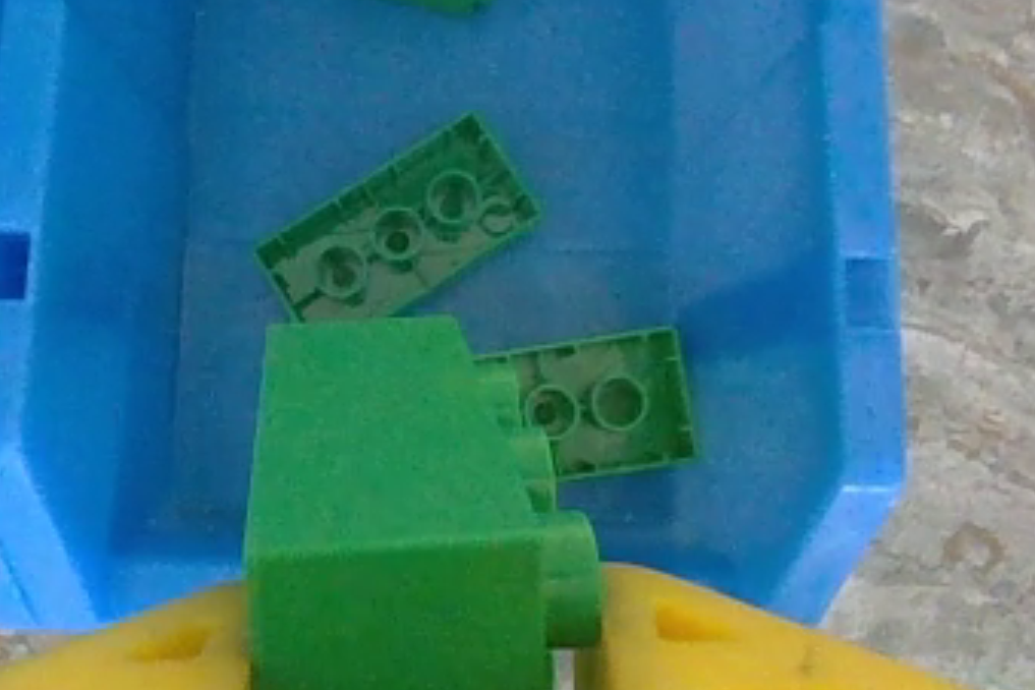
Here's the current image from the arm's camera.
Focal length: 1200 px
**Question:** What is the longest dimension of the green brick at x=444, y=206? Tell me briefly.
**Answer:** 6.3 centimeters or so.

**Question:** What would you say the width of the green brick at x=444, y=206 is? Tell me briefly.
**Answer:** Around 3.1 centimeters across.

